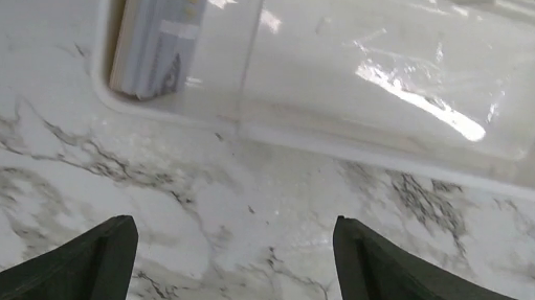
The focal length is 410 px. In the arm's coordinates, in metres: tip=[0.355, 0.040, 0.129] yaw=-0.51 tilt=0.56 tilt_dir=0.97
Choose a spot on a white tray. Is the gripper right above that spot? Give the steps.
White tray: pixel (273, 81)
Going straight down, the gripper lands at: (231, 149)
Gap right in the picture ≈ 0.025 m
Gap up in the picture ≈ 0.043 m
Picture right, in the arm's axes = (cos(yaw), sin(yaw)) = (cos(-0.51), sin(-0.51)) = (0.873, -0.488)
Picture up, in the arm's axes = (-sin(yaw), cos(yaw)) = (0.488, 0.873)
Move = gap right × picture right + gap up × picture up = 0.025 × (0.873, -0.488) + 0.043 × (0.488, 0.873) = (0.043, 0.025) m
New position = tip + move = (0.355, 0.040) + (0.043, 0.025) = (0.398, 0.065) m
Distance to move = √(0.043² + 0.025²) = 0.050 m
Lined up (within 0.02 m)? 0.050 ≥ 0.02, so no
